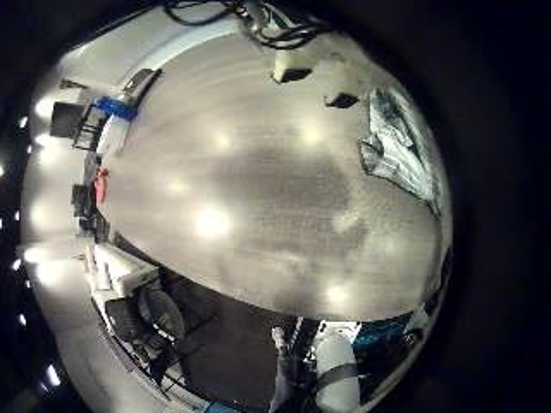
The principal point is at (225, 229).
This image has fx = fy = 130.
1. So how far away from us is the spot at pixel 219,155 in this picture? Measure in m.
0.228 metres
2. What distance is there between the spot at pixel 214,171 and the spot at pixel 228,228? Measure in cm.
11.3 centimetres
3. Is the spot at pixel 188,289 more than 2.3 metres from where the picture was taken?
nope
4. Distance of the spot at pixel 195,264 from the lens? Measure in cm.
26.7 centimetres
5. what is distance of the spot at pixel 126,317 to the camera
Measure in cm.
76.2 centimetres
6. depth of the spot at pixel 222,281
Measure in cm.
23.9 centimetres
